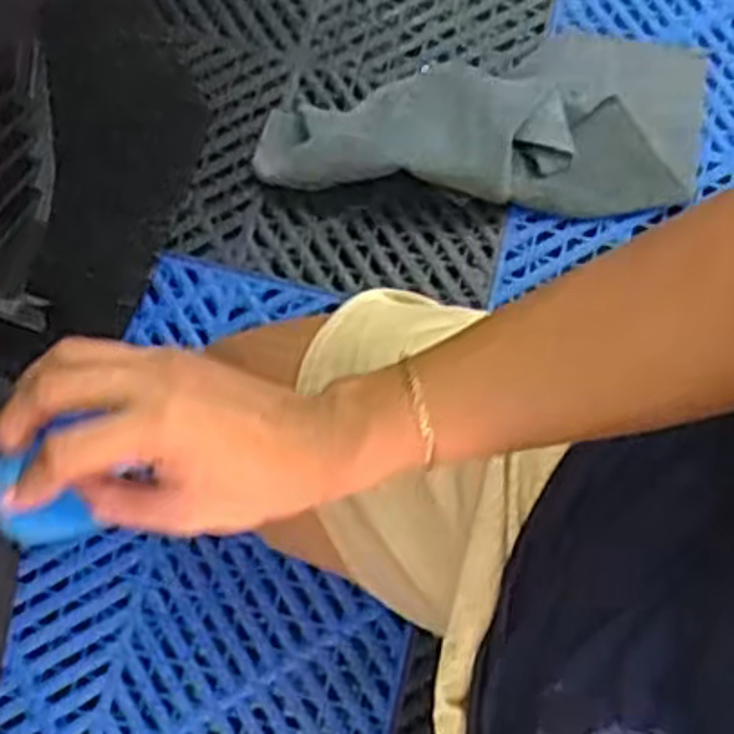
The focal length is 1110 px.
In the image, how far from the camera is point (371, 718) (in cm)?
78.4

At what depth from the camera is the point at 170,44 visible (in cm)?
94.8

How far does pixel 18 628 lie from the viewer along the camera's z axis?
0.790 metres

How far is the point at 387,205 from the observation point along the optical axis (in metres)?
0.897

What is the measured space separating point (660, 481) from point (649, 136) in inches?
19.35

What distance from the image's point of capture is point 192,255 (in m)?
0.883

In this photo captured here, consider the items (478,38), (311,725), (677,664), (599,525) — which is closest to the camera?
(677,664)

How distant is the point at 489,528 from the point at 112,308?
40.5cm

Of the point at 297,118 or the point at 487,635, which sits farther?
the point at 297,118

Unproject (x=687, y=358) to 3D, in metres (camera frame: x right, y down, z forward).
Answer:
(0.128, -0.003, 0.447)

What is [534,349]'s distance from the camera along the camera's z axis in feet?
1.526

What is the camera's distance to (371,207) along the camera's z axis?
2.943ft

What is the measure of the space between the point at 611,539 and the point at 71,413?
0.254 m

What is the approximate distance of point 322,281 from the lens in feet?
2.924

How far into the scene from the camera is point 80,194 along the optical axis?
87.3cm

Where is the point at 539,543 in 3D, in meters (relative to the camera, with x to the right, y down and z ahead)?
(0.086, 0.088, 0.558)

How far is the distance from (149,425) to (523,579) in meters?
0.212

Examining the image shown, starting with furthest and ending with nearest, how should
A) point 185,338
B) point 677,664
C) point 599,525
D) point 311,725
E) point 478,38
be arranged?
1. point 478,38
2. point 185,338
3. point 311,725
4. point 599,525
5. point 677,664

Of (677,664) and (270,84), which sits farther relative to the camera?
(270,84)

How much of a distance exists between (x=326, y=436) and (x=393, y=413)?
32mm

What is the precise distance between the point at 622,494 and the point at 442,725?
149 mm

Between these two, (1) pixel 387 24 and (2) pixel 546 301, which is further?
(1) pixel 387 24

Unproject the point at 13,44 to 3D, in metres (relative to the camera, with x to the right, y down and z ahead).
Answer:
(-0.190, -0.173, 0.600)
